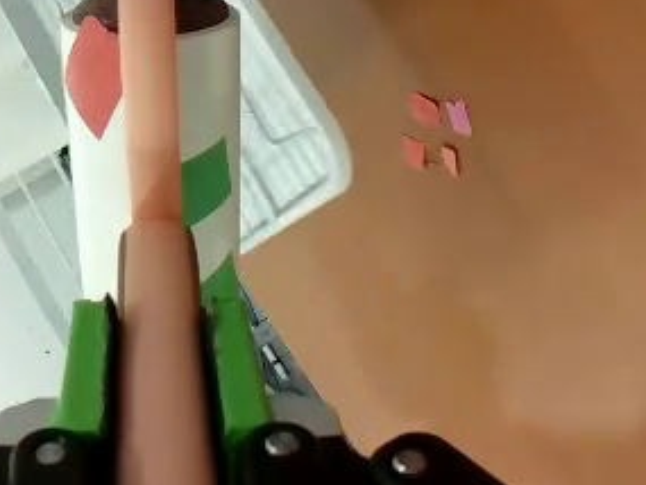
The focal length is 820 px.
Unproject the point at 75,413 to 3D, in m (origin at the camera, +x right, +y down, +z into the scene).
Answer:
(-0.035, 0.025, 0.114)

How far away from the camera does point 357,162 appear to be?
0.769m

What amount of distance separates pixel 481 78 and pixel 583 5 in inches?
4.88

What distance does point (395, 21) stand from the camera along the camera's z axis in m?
0.604

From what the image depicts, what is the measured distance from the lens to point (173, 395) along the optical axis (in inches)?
4.79

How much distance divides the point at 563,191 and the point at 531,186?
0.032 metres

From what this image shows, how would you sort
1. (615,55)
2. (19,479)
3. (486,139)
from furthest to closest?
(486,139)
(615,55)
(19,479)

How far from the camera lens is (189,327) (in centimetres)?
13.7

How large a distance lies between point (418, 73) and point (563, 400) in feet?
0.986

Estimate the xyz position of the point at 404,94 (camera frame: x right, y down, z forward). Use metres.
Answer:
(0.067, -0.117, 0.648)

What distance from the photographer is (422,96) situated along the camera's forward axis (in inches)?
24.72

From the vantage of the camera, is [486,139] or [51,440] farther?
[486,139]

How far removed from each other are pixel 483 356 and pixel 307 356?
0.441 metres

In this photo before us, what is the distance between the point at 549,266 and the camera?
1.997ft

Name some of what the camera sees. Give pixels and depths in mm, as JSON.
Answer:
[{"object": "scraps", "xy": [425, 109], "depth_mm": 634}]

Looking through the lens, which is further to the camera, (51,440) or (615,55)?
(615,55)

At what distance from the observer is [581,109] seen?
1.644ft

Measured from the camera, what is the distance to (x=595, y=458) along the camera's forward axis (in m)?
0.678
